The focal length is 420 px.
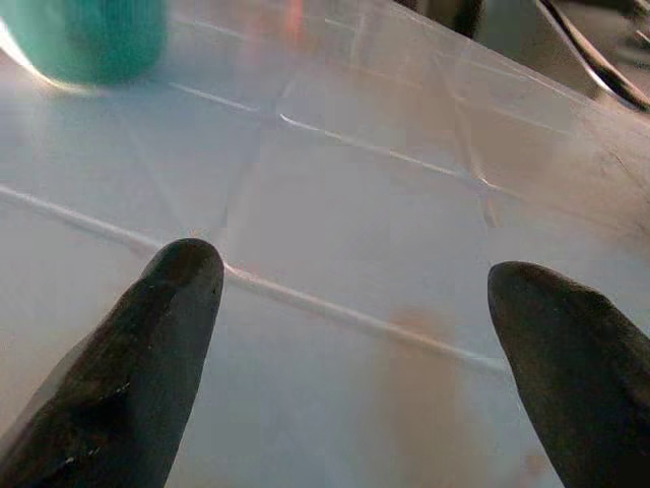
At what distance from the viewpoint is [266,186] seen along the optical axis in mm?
168

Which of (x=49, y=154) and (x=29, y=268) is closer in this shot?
(x=29, y=268)

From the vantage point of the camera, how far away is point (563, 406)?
0.234 feet

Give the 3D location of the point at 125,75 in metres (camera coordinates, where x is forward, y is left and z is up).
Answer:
(0.195, 0.098, 0.079)

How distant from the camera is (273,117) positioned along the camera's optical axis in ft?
0.69

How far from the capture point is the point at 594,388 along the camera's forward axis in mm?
64

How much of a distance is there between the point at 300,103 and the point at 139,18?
0.09m

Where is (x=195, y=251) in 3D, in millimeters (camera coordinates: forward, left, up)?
(91, 30, -2)

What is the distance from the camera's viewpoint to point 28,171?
14.8cm

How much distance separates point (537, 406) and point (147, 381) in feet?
0.23

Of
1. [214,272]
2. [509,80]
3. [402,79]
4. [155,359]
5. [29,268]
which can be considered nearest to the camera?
[155,359]

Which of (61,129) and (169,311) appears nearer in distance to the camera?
(169,311)

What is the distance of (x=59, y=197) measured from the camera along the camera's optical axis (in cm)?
14.1

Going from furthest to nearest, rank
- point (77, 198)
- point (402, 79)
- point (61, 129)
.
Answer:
point (402, 79), point (61, 129), point (77, 198)

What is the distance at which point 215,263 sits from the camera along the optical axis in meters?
0.10

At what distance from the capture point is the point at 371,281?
141 mm

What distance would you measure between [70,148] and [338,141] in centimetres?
11.7

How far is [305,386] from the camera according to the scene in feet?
0.36

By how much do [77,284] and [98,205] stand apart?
3.6 centimetres

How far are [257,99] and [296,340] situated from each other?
0.15 m

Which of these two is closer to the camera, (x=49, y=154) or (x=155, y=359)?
(x=155, y=359)

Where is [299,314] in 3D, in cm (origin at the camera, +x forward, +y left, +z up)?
(12.5, 0.9, -2.2)

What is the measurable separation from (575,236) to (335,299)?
0.403 ft
